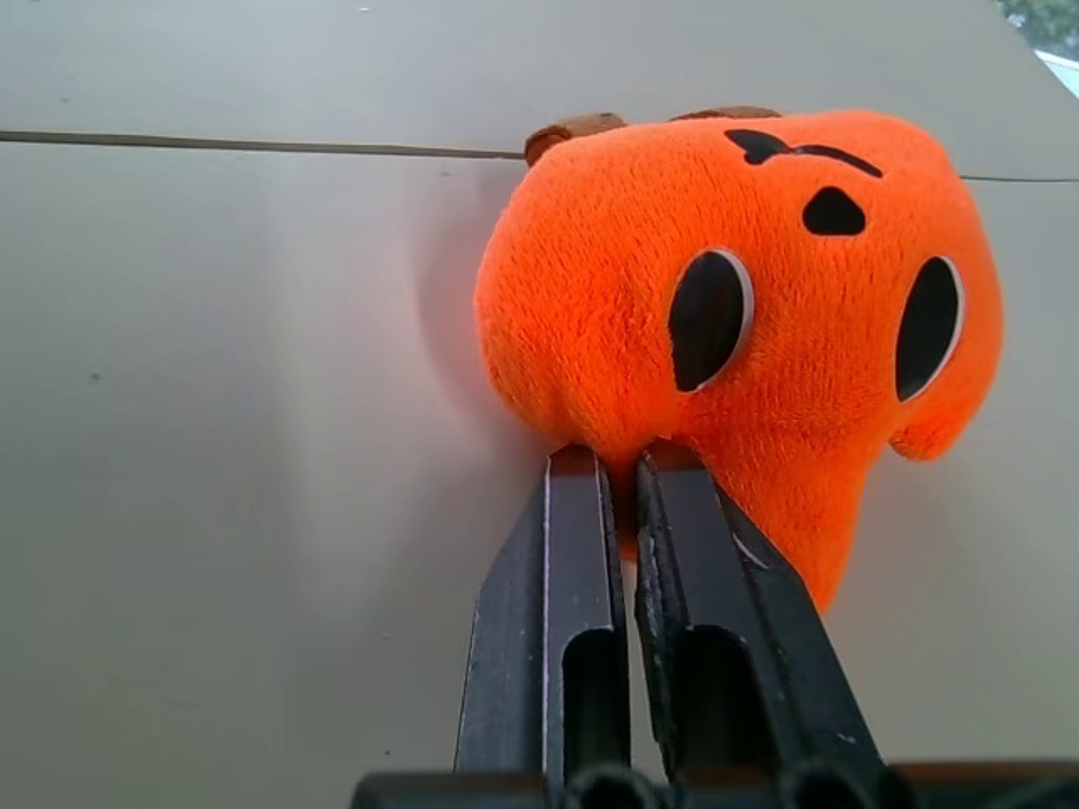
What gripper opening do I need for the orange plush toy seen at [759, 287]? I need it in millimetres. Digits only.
85
